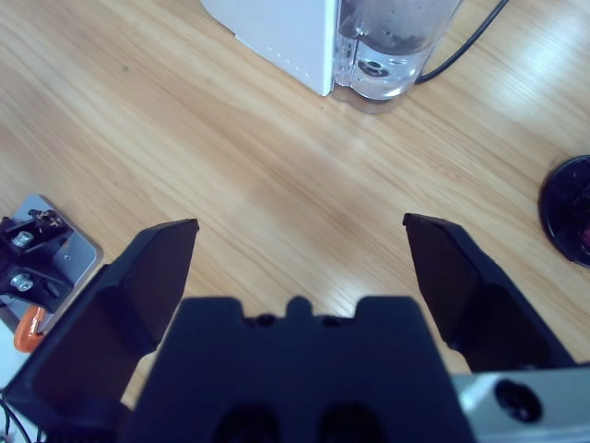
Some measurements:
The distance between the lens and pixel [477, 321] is three inches.
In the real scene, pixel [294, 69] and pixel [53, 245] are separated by twelve inches, point to point.
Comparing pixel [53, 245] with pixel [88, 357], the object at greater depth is pixel [53, 245].
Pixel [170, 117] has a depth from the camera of twelve inches.
